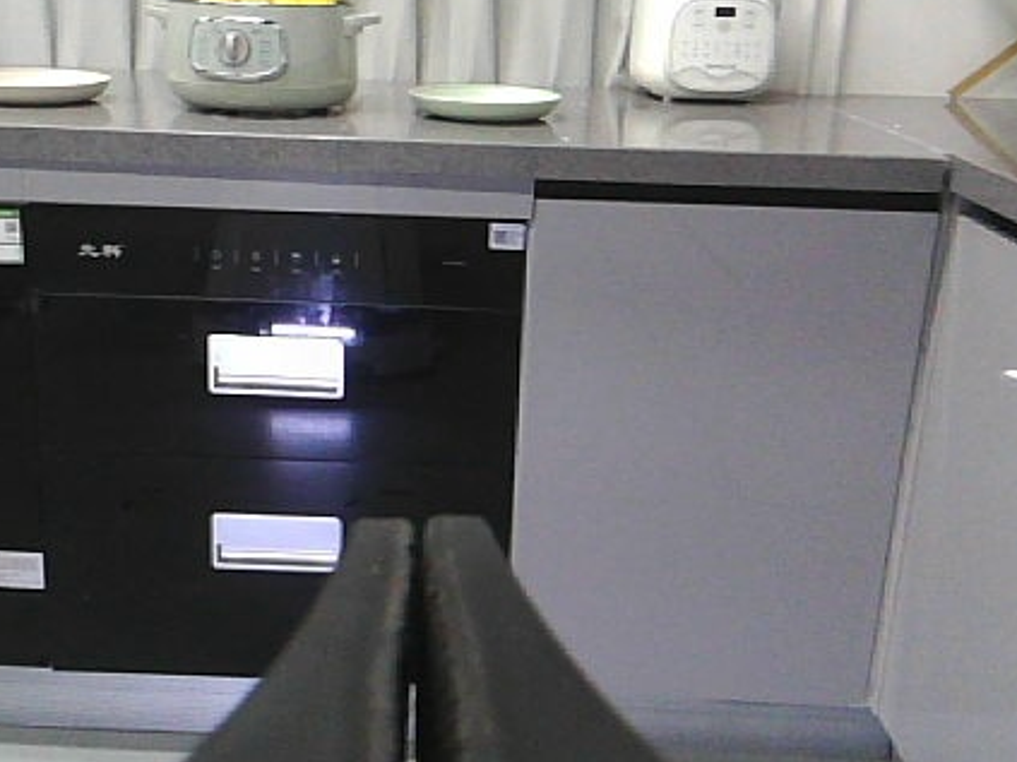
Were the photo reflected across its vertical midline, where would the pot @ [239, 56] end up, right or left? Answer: right
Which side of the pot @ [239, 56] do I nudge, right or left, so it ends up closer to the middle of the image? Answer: left
